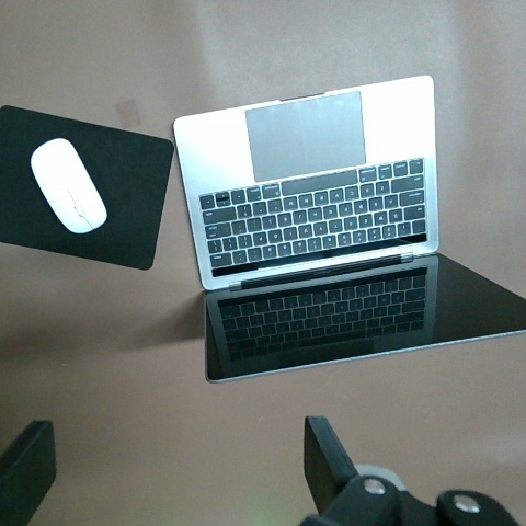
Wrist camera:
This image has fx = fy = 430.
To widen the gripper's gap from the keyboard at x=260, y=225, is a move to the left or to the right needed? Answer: left
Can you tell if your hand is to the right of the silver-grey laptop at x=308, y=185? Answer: no
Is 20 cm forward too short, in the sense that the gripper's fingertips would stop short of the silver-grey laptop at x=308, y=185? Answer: yes
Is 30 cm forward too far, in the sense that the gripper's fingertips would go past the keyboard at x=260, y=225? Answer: no
